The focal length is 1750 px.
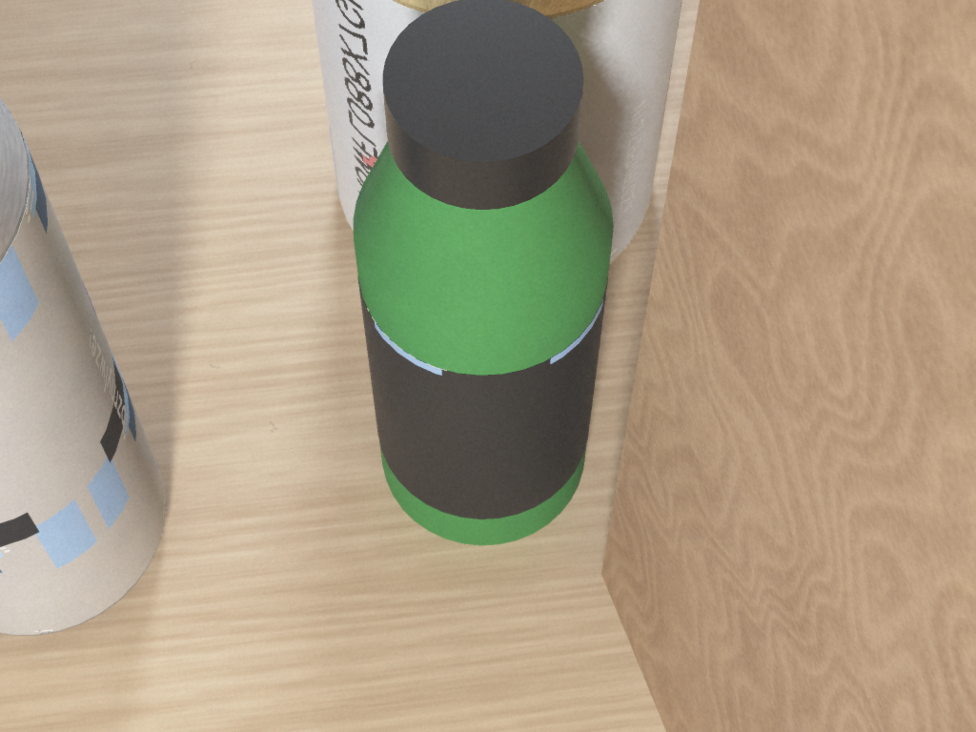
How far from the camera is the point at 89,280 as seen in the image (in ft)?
1.312

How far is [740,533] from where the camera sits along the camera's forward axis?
9.98 inches

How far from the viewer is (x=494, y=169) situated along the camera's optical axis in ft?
0.839

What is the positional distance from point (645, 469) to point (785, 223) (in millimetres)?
109

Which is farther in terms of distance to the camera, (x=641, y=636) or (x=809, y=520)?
(x=641, y=636)

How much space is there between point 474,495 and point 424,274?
0.077 meters

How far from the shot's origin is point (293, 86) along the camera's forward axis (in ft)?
1.393

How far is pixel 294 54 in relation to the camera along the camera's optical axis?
1.407ft

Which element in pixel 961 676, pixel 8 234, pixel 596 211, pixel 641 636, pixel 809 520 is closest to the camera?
pixel 961 676

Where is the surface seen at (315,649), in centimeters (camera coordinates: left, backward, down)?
(3.6, -36.0, 5.8)

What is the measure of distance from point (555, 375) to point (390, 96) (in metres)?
0.069

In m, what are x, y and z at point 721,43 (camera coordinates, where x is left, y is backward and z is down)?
(-0.026, -0.197, -0.036)

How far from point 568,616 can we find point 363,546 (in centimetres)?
4.6

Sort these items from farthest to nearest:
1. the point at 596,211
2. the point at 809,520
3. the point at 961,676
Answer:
the point at 596,211 → the point at 809,520 → the point at 961,676

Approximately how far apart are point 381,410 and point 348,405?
0.158ft

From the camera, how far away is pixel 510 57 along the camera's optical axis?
26.2 cm

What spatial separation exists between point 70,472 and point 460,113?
102 millimetres

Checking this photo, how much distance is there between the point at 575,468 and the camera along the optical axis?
360 mm

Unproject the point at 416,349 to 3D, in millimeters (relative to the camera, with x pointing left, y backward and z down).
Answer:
(12, -297, -3)

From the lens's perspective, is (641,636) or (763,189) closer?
(763,189)

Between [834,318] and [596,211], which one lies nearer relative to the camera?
[834,318]

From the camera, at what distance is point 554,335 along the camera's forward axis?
0.965 feet

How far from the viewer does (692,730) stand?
1.075 ft
